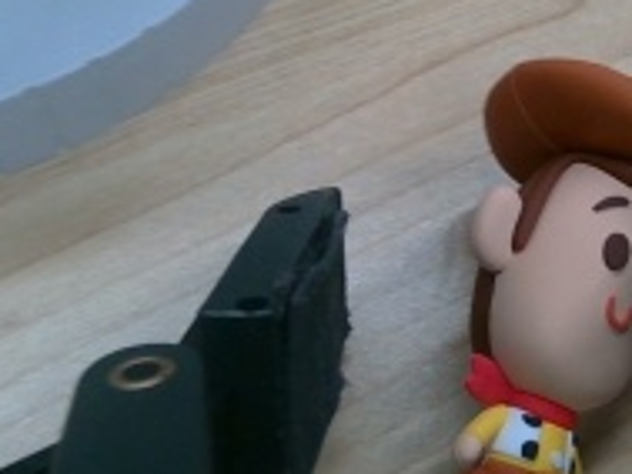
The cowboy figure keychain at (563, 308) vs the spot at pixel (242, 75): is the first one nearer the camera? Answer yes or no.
Yes.
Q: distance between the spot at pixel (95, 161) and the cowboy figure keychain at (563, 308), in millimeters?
82
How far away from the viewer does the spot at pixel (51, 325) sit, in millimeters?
113
